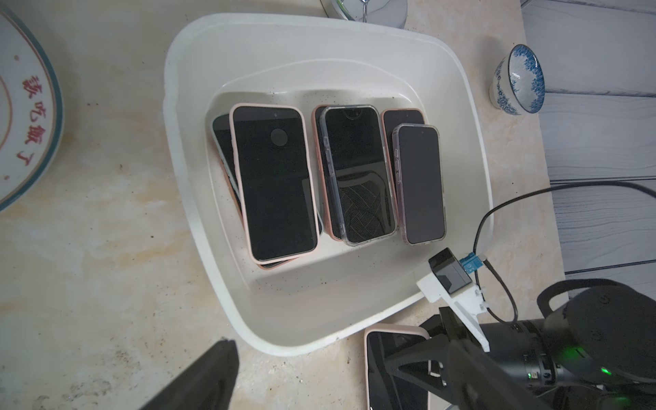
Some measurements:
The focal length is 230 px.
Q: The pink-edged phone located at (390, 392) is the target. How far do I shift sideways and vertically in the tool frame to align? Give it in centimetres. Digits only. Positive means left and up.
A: (-7, -23)
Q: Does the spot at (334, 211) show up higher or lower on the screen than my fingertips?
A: higher
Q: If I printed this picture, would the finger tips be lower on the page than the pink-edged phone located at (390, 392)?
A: no
